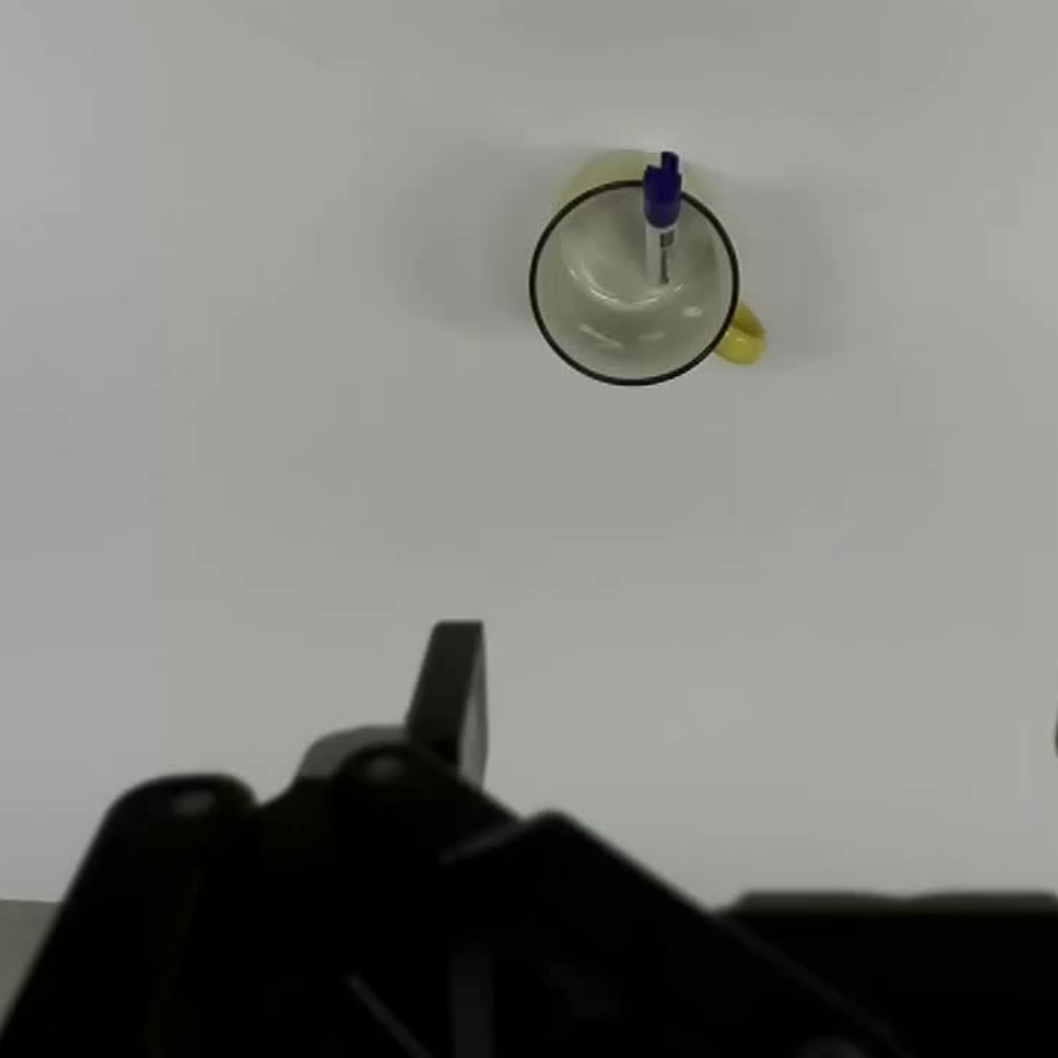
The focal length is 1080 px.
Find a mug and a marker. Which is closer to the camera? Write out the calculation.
Mug: pixel (588, 272), depth ~ 54.8 cm
Marker: pixel (663, 206), depth ~ 44.6 cm
Compare the depths: 44.6 < 54.8
Closer to the camera: marker
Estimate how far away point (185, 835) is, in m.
0.102
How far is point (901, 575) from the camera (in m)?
0.675
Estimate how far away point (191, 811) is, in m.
0.105
